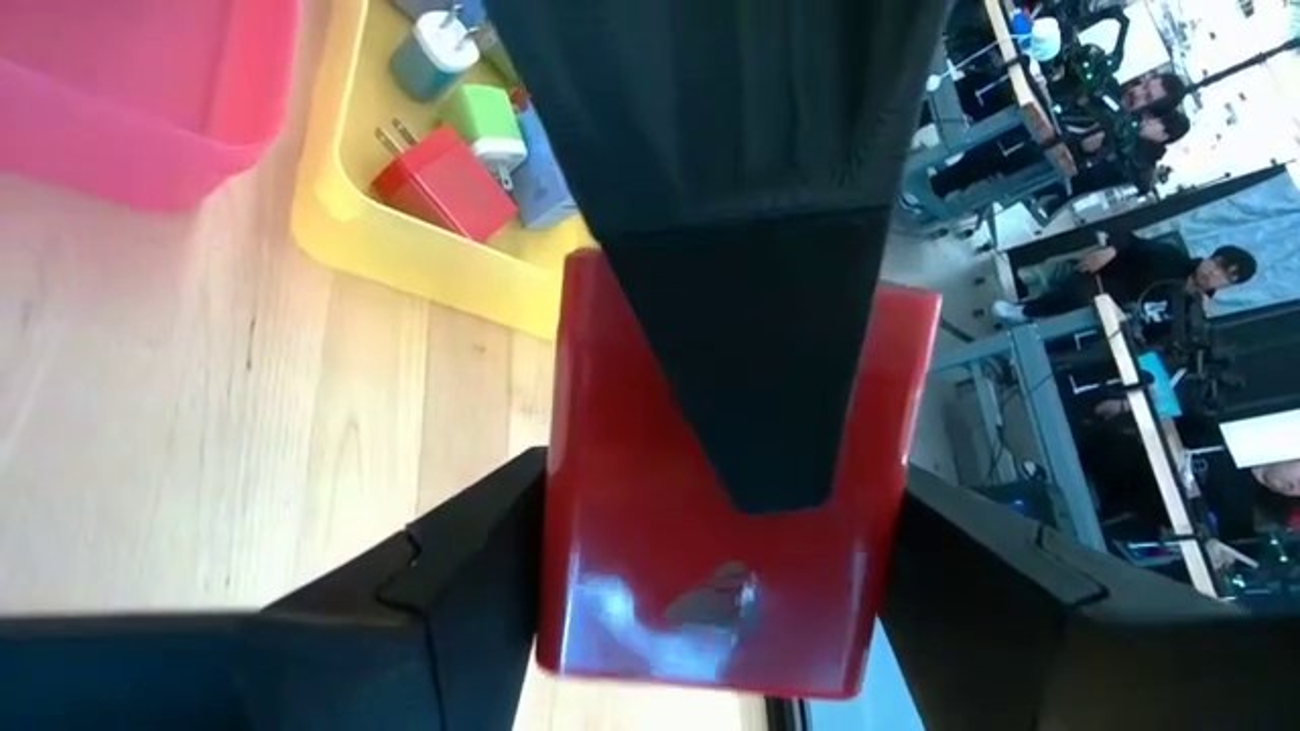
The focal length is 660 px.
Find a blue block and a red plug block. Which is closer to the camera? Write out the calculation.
Blue block: pixel (539, 193), depth ≈ 36.8 cm
Red plug block: pixel (435, 183), depth ≈ 31.3 cm
Compare the depths: 31.3 < 36.8
Closer to the camera: red plug block
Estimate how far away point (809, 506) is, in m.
0.08
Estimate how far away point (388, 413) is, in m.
0.29
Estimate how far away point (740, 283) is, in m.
0.06
